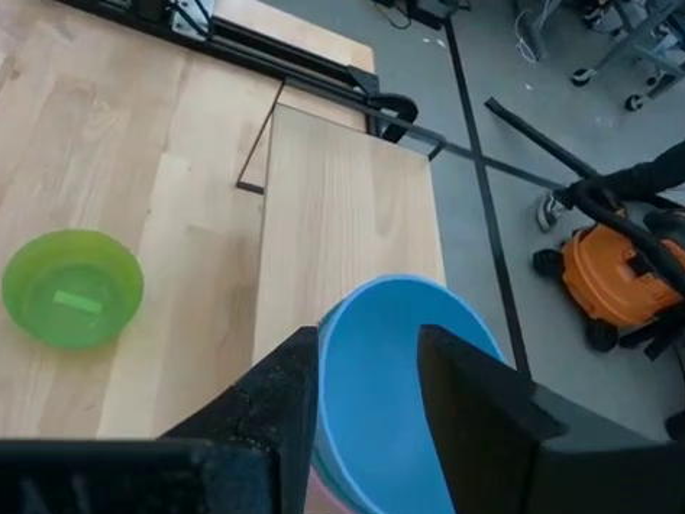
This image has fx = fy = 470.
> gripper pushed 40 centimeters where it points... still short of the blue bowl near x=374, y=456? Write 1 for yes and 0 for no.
0
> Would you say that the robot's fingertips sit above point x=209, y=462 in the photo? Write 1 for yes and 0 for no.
1.
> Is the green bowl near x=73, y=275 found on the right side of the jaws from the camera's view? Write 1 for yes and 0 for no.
0
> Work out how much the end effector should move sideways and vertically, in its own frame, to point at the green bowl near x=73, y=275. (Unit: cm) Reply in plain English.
The in-plane displacement from the gripper axis to the green bowl near x=73, y=275 amounts to 26 centimeters left and 12 centimeters down.
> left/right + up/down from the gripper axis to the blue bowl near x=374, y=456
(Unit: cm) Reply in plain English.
To center the blue bowl near x=374, y=456 on the tool axis, the gripper moves 3 centimeters right and 17 centimeters down.
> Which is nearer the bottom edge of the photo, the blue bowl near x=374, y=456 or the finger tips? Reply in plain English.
The blue bowl near x=374, y=456 is closer to the bottom edge than the finger tips.
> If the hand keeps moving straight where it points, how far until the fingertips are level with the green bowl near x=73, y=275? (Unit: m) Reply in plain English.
The forward distance from the fingertips along the approach axis to the green bowl near x=73, y=275 is 0.34 meters.
